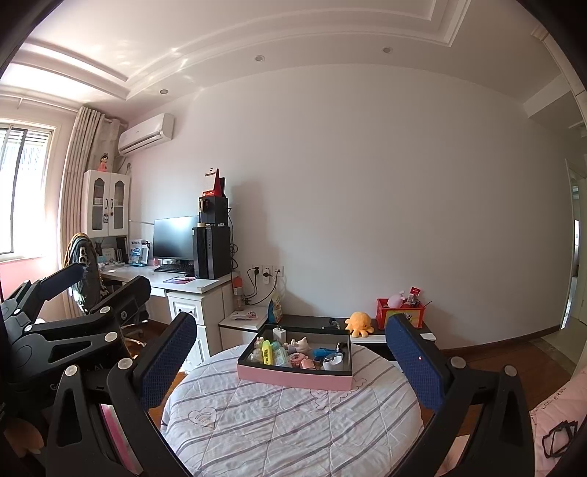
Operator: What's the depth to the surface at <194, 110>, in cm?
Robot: Close to 181.6 centimetres.
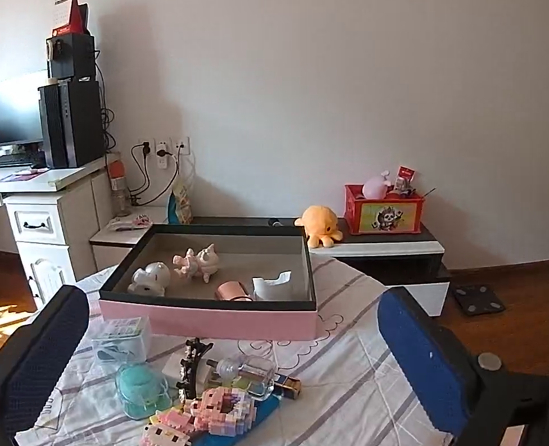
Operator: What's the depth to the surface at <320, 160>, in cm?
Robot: Close to 156.5 centimetres.
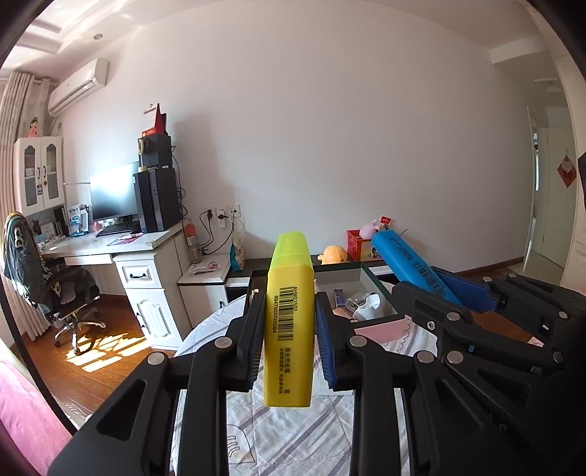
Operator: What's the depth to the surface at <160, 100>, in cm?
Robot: Close to 121.7 centimetres.
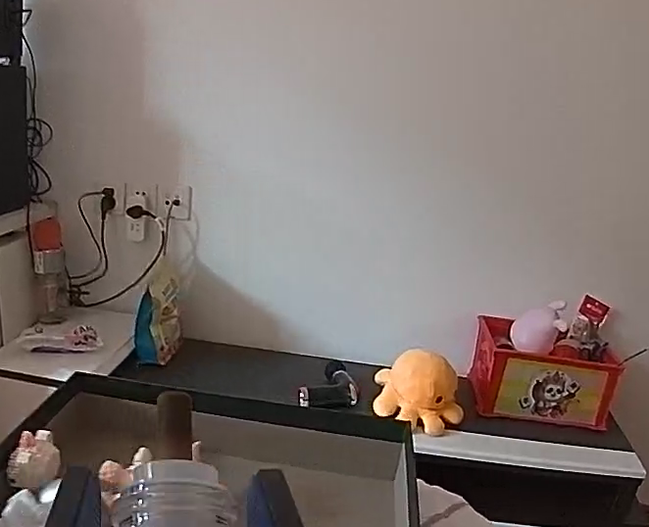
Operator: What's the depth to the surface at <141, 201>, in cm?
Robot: Close to 143.7 centimetres.
